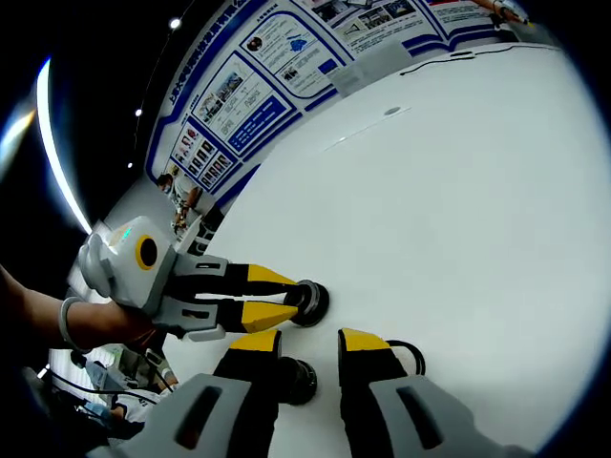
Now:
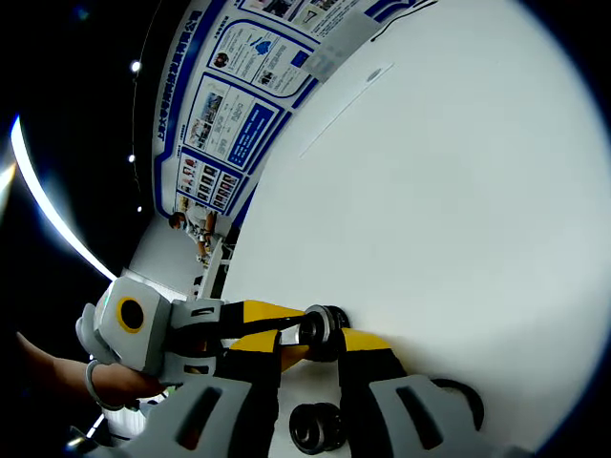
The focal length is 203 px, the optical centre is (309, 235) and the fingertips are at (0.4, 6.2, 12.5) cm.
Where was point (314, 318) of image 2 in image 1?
[305, 290]
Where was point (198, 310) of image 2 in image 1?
[203, 264]
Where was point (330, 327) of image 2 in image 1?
[316, 300]
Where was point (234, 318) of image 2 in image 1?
[238, 276]
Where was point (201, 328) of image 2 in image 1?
[205, 279]
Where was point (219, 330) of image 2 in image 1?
[222, 284]
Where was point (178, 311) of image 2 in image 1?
[183, 261]
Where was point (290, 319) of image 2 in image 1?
[285, 285]
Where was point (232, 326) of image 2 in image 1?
[235, 283]
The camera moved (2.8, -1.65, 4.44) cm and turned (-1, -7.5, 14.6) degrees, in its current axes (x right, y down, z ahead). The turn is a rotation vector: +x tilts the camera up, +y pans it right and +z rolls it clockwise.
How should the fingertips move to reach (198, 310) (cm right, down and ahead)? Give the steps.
In image 1: (203, 264)
Lens distortion: too large to triangulate
Estimated depth: about 14.3 cm
Right of the camera: about -9.3 cm
Down from the camera: about 6.3 cm
Offset = (right, down, depth) - fingertips = (-9.3, 6.3, 14.3) - (0.4, 6.2, 12.5) = (-9.7, 0.1, 1.8) cm
If I closed now, would that point be between the fingertips? no
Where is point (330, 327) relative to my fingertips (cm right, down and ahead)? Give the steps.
In image 1: (316, 300)
Lens distortion: too large to triangulate
Estimated depth: about 11.9 cm
Right of the camera: about 1.4 cm
Down from the camera: about 5.9 cm
Offset = (right, down, depth) - fingertips = (1.4, 5.9, 11.9) - (0.4, 6.2, 12.5) = (1.0, -0.3, -0.6) cm
If I closed now, would that point be between the fingertips? yes
